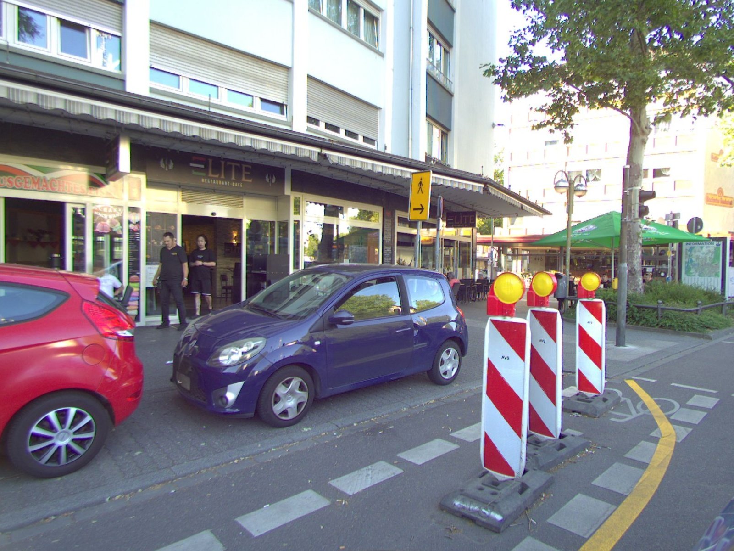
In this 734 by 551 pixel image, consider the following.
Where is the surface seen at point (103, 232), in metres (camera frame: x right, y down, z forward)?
(-4.83, -0.77, 8.53)

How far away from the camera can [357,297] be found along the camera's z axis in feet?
20.1

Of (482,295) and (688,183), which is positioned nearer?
(482,295)

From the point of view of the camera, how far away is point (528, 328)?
10353mm

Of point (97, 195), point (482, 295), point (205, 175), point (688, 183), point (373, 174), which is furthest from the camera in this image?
point (688, 183)

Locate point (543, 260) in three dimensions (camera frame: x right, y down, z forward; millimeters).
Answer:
(16381, -1370, 41642)

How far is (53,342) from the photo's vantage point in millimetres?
3255

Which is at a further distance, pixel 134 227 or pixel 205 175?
pixel 205 175

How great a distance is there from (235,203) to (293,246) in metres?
1.66

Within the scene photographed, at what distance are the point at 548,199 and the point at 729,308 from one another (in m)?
22.2

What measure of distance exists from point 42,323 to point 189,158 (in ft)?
22.2

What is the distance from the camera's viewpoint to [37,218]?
12594mm

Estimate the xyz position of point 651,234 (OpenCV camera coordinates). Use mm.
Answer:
(8545, -1183, 13368)

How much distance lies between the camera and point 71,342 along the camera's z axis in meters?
3.32

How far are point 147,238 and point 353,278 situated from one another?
646 cm

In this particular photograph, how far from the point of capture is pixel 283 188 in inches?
423

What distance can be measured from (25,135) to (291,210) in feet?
16.6

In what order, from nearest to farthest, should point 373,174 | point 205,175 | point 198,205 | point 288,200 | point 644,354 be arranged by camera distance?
1. point 644,354
2. point 205,175
3. point 198,205
4. point 288,200
5. point 373,174

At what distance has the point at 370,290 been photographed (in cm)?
677

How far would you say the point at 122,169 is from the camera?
7335 millimetres

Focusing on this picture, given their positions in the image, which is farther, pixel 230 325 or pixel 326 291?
pixel 326 291

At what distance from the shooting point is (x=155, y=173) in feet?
29.4

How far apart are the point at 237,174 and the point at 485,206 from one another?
1139cm
